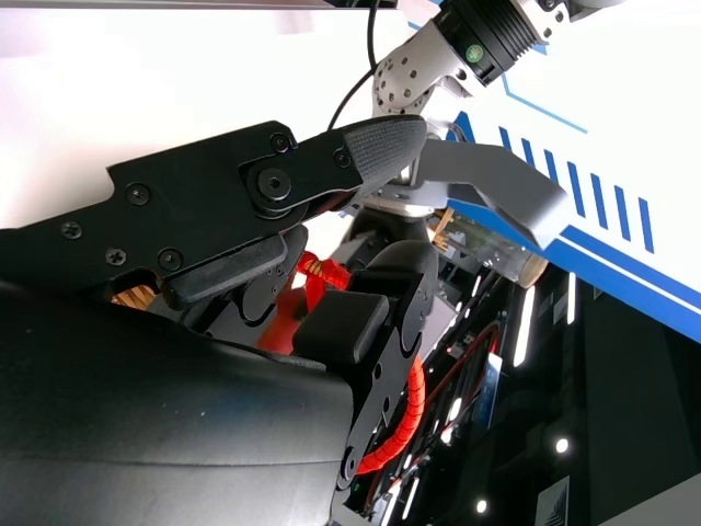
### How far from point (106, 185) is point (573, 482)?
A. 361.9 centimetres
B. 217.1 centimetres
A

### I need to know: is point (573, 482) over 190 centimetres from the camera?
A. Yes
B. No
A

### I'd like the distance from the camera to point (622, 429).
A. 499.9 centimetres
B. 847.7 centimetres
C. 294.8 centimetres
C

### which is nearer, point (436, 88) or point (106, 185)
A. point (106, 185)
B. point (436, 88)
A

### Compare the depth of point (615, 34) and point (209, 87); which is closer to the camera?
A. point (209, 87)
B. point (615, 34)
A

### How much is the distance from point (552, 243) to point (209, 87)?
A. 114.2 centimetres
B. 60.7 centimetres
A

